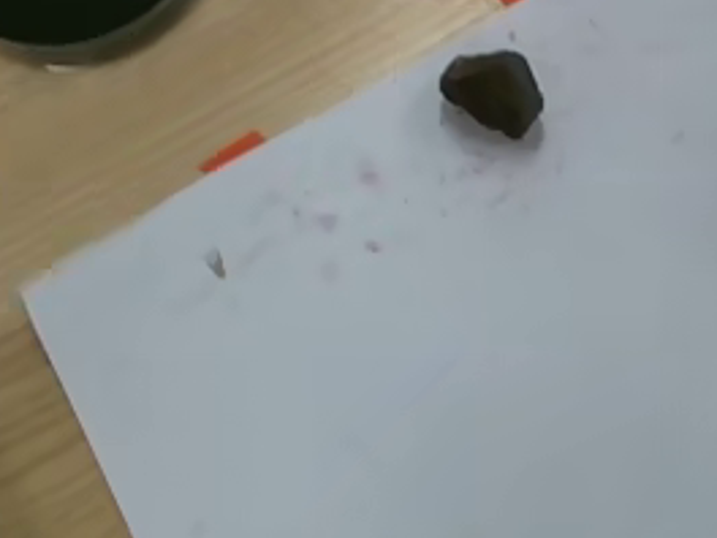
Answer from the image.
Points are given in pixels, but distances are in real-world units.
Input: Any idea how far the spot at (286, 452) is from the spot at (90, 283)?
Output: Close to 0.073 m.
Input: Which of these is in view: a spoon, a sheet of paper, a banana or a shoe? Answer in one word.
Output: Paper
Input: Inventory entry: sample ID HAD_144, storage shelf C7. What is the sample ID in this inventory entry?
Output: HAD_144
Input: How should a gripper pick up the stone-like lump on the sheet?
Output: Grip its sides gently but firmly
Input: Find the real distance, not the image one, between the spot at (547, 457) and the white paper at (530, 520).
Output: Around 0.015 m, point to point.
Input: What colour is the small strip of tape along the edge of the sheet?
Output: The tape is orange-red.
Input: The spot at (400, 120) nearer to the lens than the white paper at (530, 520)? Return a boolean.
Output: false
